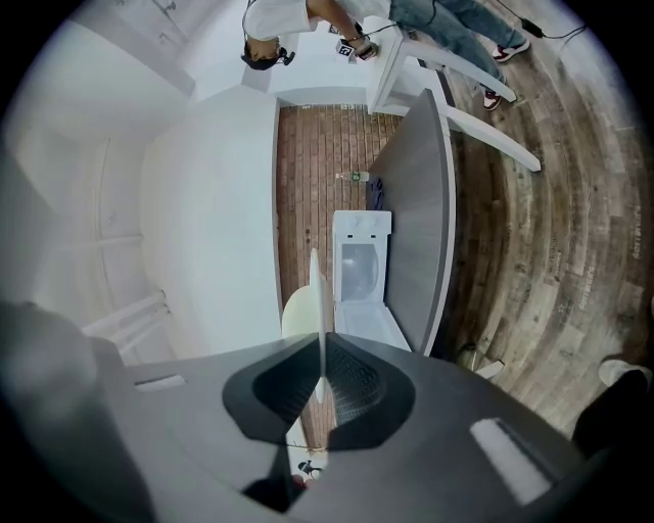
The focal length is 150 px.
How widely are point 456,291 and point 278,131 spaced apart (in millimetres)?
1960

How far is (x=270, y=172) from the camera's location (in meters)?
0.948

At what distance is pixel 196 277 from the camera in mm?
1136

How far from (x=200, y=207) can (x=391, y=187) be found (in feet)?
4.497

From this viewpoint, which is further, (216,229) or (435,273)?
(216,229)

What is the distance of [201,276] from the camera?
1.132m

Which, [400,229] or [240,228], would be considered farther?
[240,228]

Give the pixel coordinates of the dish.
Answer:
[319, 296]

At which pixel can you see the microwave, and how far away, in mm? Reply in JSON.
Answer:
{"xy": [360, 268], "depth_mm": 722}

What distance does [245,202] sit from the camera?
0.996 metres

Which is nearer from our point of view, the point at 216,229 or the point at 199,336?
the point at 216,229

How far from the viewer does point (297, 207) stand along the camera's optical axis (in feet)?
3.692

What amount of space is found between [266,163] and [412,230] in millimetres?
1019

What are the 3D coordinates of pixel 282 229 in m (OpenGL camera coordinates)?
(-0.346, 0.237, -1.162)

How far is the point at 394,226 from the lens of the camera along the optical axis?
62.9 cm

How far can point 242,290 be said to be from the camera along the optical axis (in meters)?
1.140

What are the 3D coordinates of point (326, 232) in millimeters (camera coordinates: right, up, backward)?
(-5, 208, -1157)

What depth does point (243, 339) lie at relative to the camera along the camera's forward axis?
49.12 inches

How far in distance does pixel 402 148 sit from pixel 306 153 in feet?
2.628
